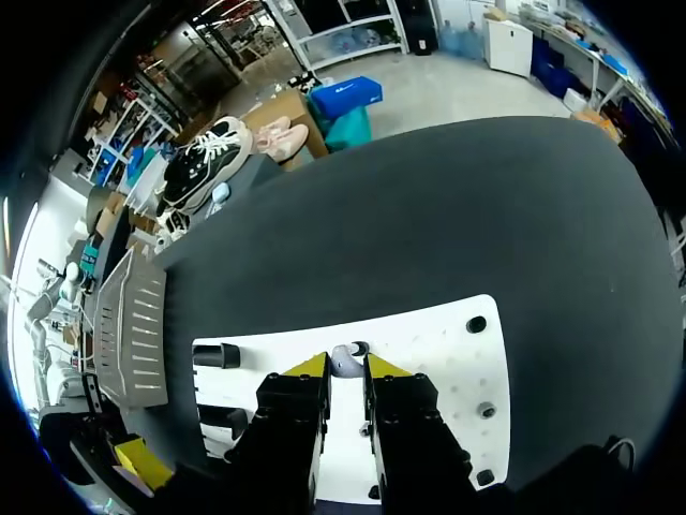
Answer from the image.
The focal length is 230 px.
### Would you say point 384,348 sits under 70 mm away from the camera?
no

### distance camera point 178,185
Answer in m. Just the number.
0.457

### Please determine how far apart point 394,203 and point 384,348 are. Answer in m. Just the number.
0.121

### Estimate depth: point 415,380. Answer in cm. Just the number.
8.5

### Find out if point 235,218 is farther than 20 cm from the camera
yes

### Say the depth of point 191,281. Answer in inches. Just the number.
10.0

